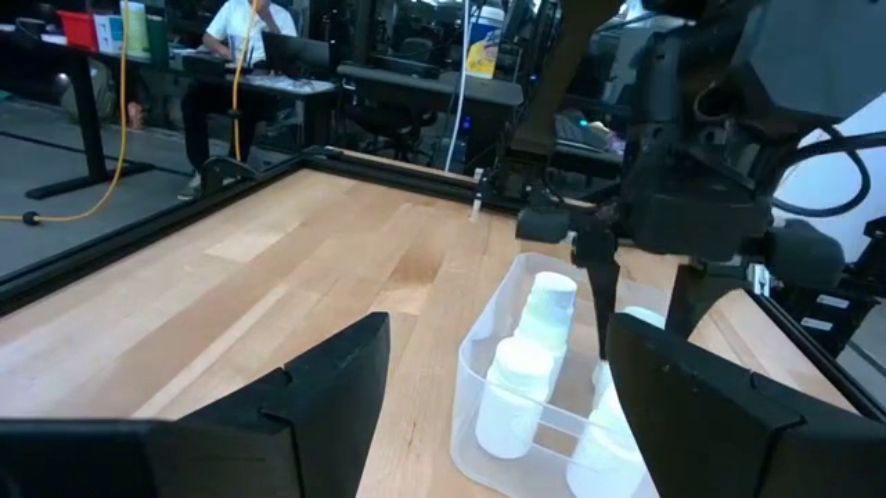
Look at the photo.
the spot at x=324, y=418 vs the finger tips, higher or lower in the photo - Lower.
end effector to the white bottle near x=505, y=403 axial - 11cm.
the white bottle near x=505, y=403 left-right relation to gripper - Right.
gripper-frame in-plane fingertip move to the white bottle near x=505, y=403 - Right by 2cm; down by 11cm.
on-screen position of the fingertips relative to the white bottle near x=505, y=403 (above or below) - Above.
